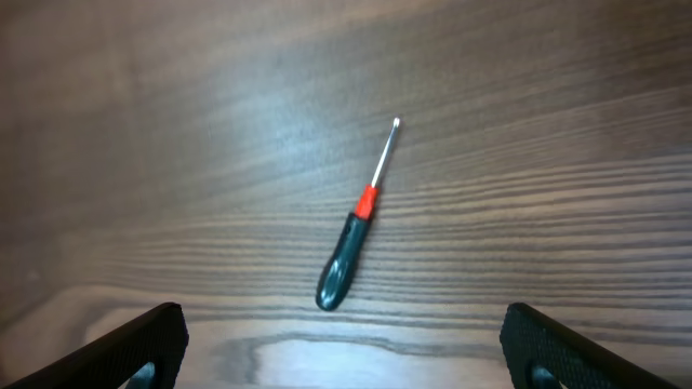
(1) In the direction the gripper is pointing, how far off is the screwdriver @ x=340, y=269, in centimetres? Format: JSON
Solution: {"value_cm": 13.1}
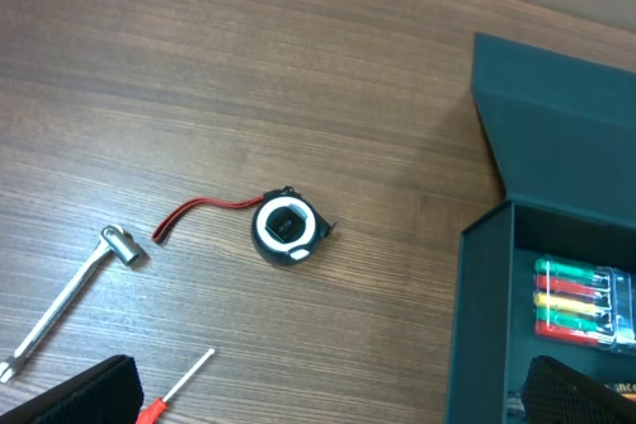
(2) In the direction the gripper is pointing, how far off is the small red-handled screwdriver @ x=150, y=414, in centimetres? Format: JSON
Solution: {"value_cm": 12.8}
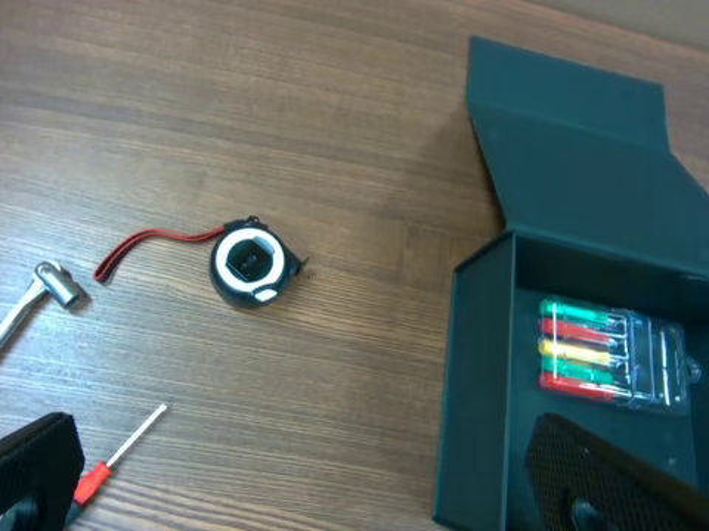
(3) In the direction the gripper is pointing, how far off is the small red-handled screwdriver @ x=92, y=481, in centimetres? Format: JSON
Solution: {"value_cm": 12.9}
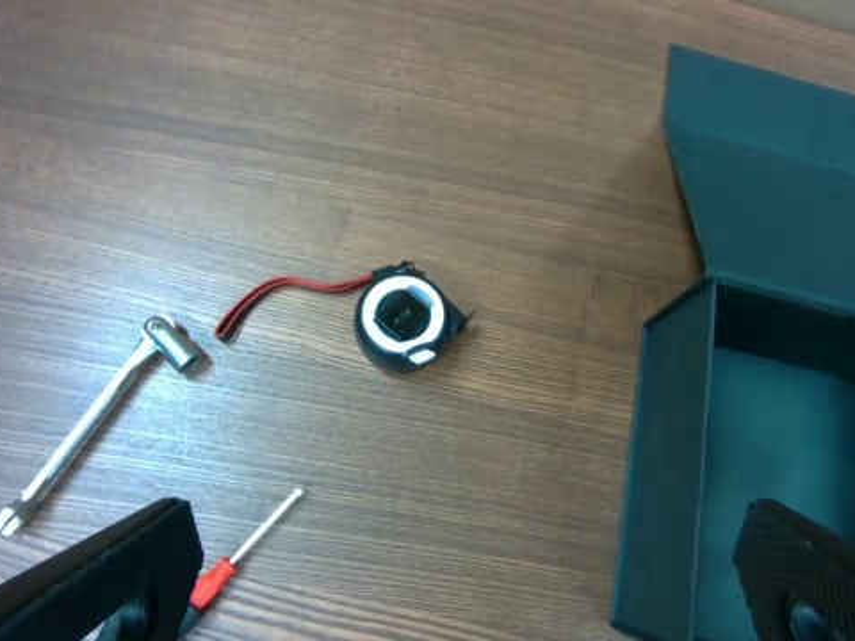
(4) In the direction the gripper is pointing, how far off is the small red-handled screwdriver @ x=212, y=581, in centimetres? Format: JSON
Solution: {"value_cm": 12.9}
